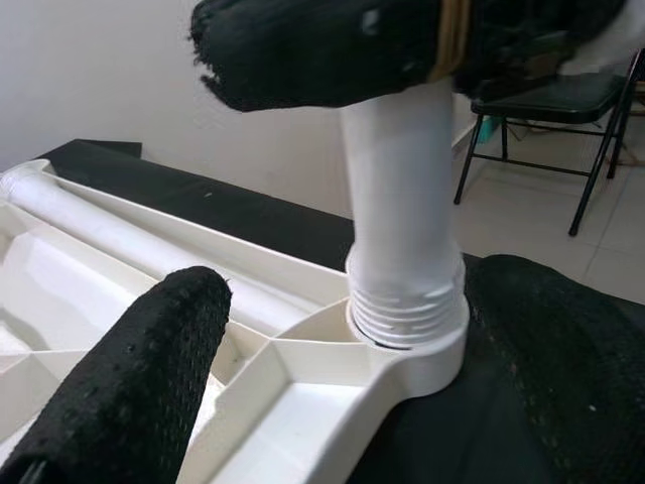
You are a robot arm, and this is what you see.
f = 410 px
Find a white table leg. Give the pixel, then the depth in mm. Answer in JSON. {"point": [400, 304], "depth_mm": 177}
What distance is there between pixel [566, 421] and pixel [304, 220]? Measure in mm. Answer in JSON. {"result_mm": 306}
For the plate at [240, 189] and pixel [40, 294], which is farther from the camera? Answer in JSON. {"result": null}
